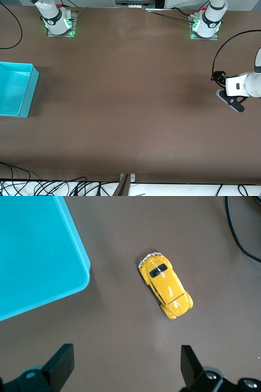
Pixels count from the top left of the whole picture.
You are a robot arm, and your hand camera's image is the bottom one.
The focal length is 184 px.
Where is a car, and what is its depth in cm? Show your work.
Position in the image: (166, 285)
Endpoints: (147, 255), (182, 314)
Span in the image = √((182 - 147)² + (314 - 255)²) = 69 px
True span ≈ 10.5 cm
Depth = focal length × true span / span in the image = 184 × 10.5 / 69 = 28.0 cm
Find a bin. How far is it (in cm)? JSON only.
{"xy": [59, 262], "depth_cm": 26.3}
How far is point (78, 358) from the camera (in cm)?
29.6
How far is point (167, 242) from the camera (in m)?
0.28
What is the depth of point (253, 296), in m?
0.32
